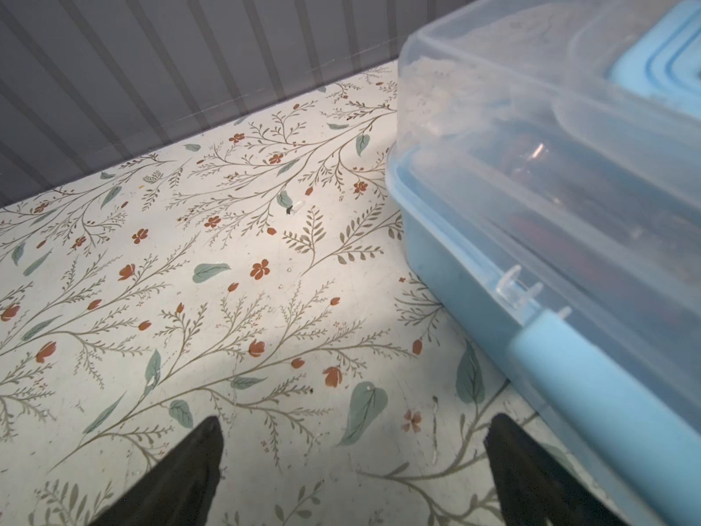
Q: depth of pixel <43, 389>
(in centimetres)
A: 21.1 cm
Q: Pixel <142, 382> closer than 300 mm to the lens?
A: yep
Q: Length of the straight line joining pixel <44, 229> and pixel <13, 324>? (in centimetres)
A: 11.8 cm
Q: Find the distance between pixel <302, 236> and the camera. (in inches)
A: 9.5 in
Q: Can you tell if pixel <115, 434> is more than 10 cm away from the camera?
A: yep
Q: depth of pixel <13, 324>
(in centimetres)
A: 25.2 cm
